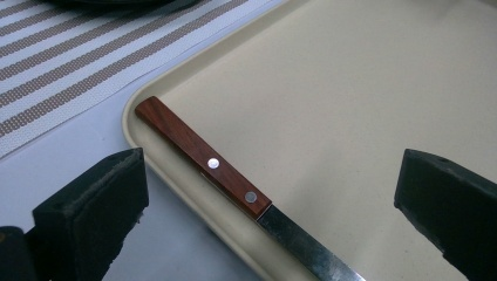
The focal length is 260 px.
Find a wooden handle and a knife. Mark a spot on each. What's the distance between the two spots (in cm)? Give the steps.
Wooden handle: pixel (152, 111), depth ~ 15.4 cm
Knife: pixel (324, 264), depth ~ 12.3 cm
Offset across the image ~ 12.3 cm
Depth offset = 15.4 - 12.3 = 3.1 cm
Total distance = sqrt(offset across the image**2 + depth offset**2) = sqrt(12.3**2 + 3.1**2) = 12.7 cm
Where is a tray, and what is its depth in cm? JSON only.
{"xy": [346, 82], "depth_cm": 19.9}
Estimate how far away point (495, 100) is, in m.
0.206
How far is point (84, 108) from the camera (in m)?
0.165
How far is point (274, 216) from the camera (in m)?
0.133
